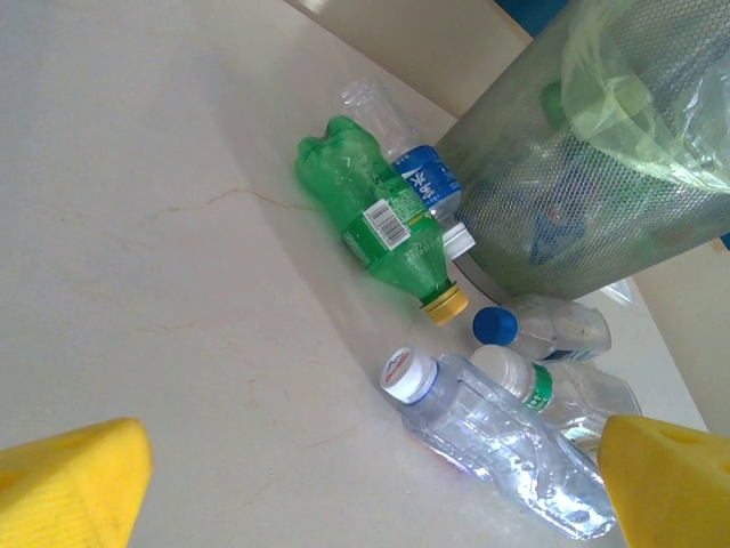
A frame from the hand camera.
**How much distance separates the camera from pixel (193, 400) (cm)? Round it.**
I'd estimate 21 cm.

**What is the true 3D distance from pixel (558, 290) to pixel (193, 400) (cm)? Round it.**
Somewhere around 33 cm.

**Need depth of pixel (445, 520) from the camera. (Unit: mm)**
Its depth is about 260 mm.

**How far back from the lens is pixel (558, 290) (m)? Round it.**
About 0.41 m.

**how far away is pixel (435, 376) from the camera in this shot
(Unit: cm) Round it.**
26 cm from the camera.

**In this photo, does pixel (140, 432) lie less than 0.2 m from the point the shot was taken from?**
Yes

